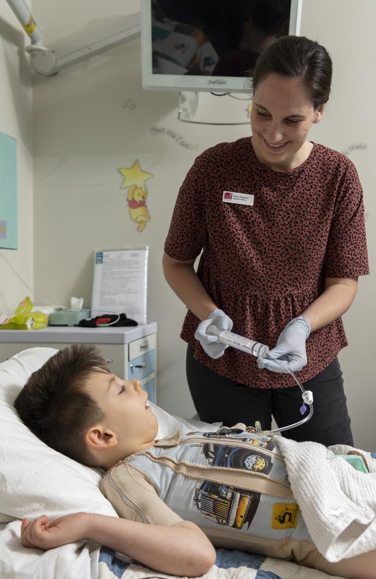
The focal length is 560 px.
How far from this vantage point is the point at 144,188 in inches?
105

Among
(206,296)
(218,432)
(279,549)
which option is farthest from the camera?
(206,296)

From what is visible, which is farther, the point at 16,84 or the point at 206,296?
the point at 16,84

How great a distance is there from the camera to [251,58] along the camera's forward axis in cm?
223

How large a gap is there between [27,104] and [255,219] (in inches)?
66.6

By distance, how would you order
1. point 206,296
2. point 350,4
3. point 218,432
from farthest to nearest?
point 350,4, point 206,296, point 218,432

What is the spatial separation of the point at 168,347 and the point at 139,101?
1171 mm

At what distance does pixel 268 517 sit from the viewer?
1079 millimetres

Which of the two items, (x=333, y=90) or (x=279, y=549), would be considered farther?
(x=333, y=90)

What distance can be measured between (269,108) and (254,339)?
596mm

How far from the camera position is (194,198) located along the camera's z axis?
1547mm

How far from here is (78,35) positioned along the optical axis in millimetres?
2668

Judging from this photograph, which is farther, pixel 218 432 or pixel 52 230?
pixel 52 230

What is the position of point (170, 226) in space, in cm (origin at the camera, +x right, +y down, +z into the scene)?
(-5, -18, 160)

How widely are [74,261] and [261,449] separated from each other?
1.79m

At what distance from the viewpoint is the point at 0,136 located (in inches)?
95.7

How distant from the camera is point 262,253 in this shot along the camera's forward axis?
150 centimetres

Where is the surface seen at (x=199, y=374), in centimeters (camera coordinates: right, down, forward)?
(3, 24, 158)

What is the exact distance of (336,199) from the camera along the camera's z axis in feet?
4.95

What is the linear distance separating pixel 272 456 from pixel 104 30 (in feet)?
6.78

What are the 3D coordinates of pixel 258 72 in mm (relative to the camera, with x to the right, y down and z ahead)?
(176, -537, 1396)

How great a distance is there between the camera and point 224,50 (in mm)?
2256

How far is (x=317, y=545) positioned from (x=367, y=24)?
2.23 metres
